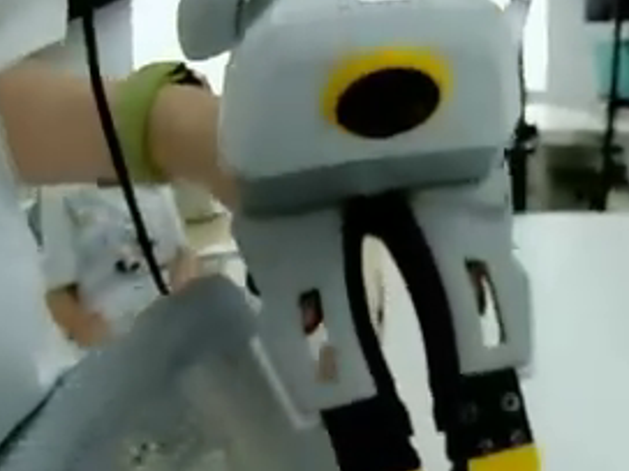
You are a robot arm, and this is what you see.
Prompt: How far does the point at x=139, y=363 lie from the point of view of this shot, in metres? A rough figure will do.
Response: Approximately 0.19 metres.

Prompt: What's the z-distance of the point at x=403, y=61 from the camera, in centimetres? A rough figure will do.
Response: Around 10 centimetres.

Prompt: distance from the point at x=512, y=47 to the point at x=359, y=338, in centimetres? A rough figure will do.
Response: Just about 8 centimetres.

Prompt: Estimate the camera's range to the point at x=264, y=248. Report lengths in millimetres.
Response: About 140 millimetres.

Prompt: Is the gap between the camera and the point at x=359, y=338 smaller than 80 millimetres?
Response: No

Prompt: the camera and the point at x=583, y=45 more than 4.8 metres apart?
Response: No

